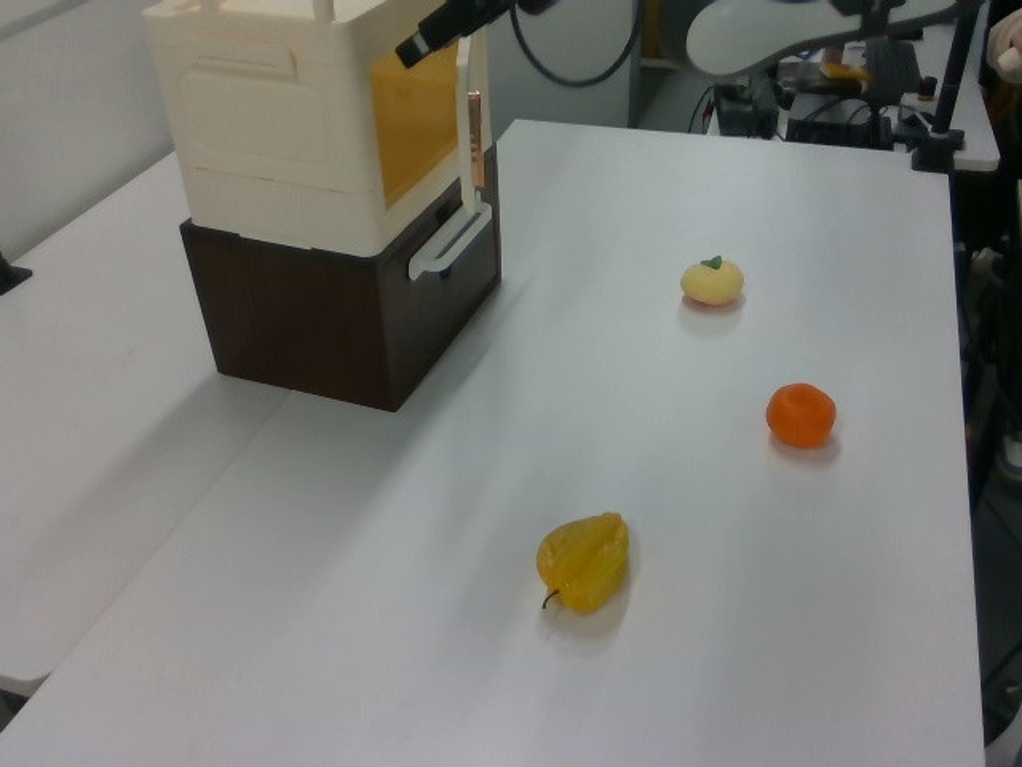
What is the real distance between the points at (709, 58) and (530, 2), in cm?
17.6
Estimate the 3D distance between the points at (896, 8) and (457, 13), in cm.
35.6
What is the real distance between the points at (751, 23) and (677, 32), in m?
0.057
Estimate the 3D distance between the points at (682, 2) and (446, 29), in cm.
28.9
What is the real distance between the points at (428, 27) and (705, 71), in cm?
24.3
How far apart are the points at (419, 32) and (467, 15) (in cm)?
6.6
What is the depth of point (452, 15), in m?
0.836
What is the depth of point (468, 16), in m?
0.833
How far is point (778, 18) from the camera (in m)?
0.749
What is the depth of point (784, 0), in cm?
74.3
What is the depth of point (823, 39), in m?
0.771
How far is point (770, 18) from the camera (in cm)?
74.8
